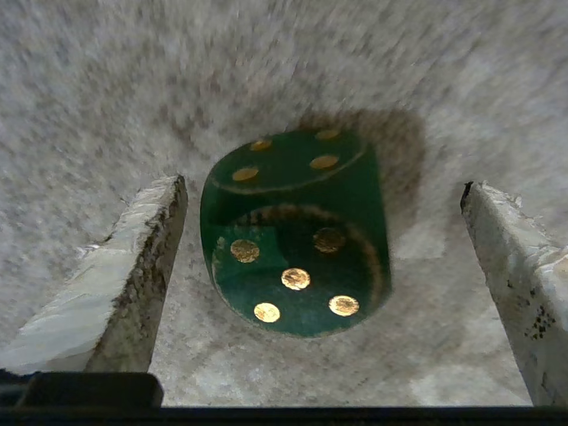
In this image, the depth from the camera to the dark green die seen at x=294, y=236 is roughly 3.8 inches.
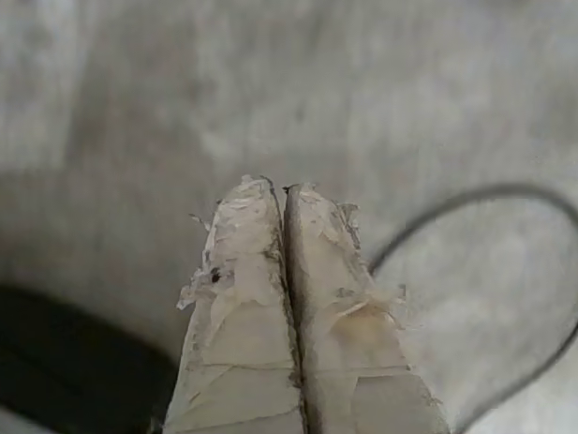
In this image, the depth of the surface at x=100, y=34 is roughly 18.5 inches.
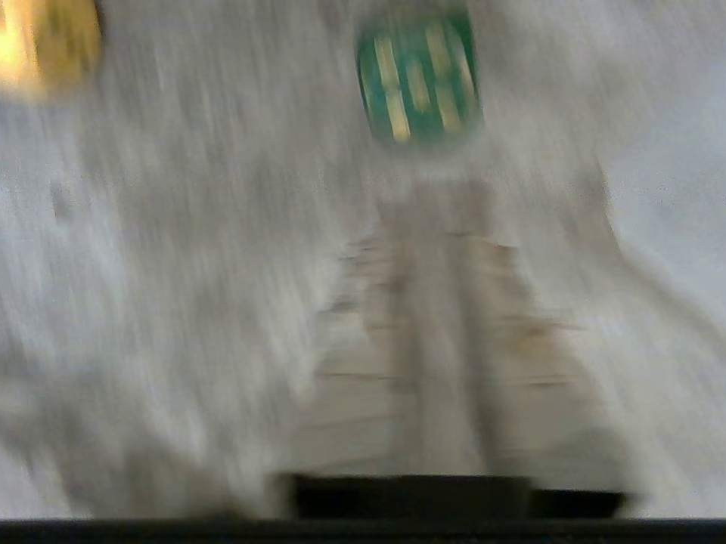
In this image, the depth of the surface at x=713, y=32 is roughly 8.5 inches.
